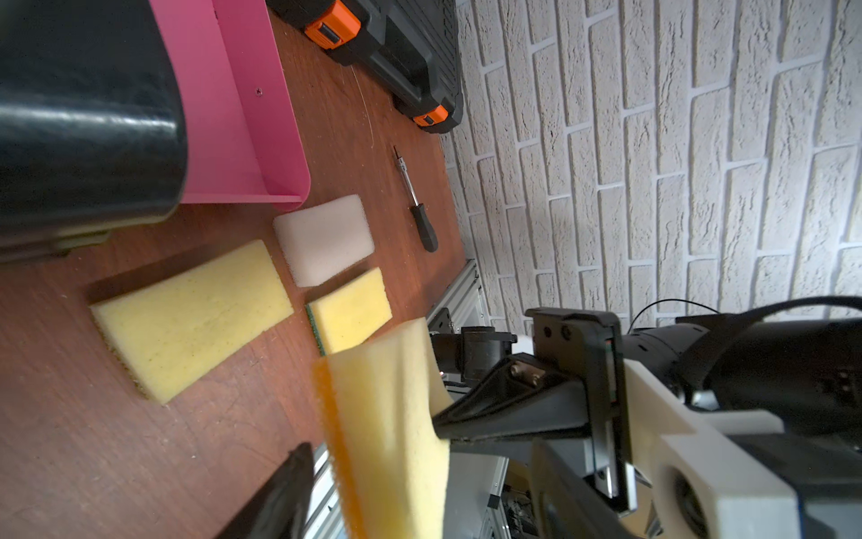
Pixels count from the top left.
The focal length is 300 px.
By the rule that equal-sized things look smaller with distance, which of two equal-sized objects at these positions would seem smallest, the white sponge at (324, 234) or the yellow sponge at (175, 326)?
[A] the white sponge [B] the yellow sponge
A
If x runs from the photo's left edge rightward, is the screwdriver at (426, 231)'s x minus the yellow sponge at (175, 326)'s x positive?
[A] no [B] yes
B
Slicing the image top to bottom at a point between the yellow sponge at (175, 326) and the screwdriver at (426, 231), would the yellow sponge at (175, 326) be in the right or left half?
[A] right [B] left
B
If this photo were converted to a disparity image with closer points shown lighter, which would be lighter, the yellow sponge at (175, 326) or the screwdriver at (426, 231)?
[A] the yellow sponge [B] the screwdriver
A
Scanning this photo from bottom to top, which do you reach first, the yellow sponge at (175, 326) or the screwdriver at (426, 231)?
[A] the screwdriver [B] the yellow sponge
B
